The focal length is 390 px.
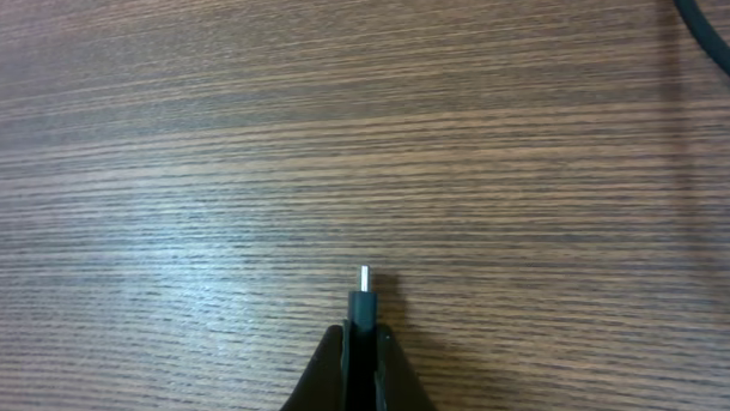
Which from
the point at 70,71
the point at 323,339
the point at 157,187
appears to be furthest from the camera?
the point at 70,71

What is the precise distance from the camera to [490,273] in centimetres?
10.1

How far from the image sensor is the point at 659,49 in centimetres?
11.0

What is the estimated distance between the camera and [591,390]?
0.292ft

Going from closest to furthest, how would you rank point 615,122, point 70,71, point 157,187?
point 615,122
point 157,187
point 70,71

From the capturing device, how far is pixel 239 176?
0.416 feet

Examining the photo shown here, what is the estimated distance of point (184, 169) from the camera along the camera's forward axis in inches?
5.21

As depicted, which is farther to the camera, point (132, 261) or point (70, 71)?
point (70, 71)

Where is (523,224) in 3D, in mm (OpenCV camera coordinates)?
(42, 5, 103)

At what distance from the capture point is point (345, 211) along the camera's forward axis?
115 millimetres

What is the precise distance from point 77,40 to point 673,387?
238mm

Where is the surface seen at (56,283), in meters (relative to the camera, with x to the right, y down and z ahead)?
(-0.104, 0.026, 0.129)

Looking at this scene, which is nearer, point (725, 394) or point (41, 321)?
point (725, 394)

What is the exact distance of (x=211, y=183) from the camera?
0.420ft

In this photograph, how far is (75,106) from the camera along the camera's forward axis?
0.154 m

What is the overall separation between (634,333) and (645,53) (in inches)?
3.09

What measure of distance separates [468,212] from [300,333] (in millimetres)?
57

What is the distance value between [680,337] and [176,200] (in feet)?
0.475

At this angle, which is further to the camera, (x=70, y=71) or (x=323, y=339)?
(x=70, y=71)

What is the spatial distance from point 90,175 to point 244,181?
0.064 meters

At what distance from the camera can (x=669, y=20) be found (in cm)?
11.2

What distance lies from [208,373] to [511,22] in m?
0.140

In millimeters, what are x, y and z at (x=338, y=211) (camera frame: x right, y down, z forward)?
(-8, 2, 116)
